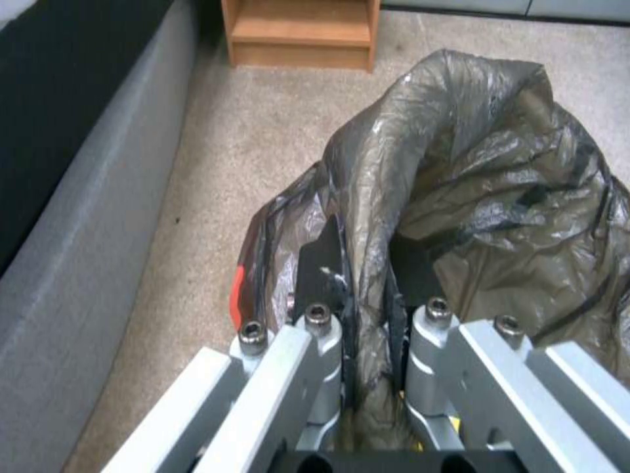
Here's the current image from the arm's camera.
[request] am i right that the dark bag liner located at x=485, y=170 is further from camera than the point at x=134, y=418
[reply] no
